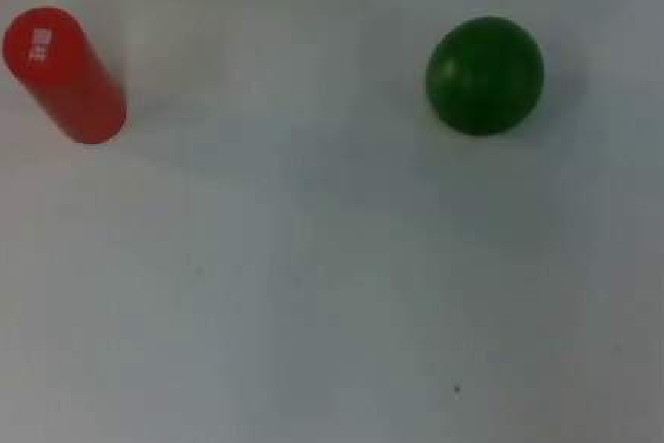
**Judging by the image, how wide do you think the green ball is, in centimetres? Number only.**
4.4

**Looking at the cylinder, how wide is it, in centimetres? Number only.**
2.7

